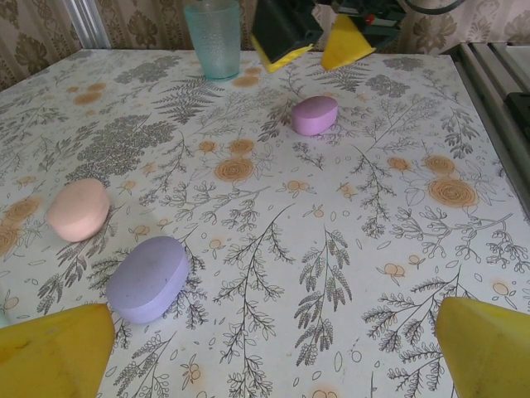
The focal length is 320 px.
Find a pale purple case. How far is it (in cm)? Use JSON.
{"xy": [147, 279], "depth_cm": 20.3}
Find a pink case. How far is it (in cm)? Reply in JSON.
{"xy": [78, 211], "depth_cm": 25.7}
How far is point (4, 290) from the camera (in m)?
0.236
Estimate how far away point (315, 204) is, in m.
0.282
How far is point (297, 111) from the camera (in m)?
0.358
